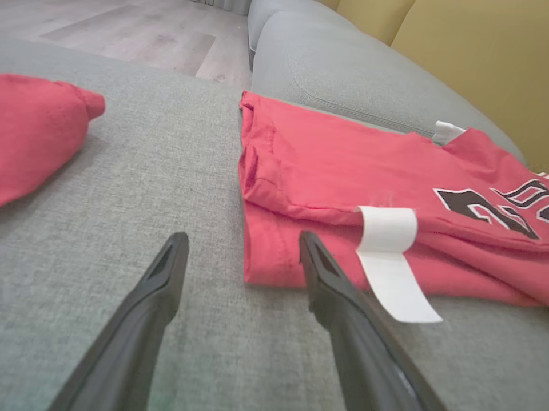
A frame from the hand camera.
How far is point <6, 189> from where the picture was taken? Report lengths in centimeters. 9.5 centimeters
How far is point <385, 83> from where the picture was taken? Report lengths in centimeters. 59.7 centimeters
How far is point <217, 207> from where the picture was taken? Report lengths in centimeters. 13.9 centimeters
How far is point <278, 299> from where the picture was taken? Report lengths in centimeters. 11.3 centimeters
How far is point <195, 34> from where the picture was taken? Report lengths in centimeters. 187.5 centimeters
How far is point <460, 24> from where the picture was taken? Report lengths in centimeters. 101.2 centimeters
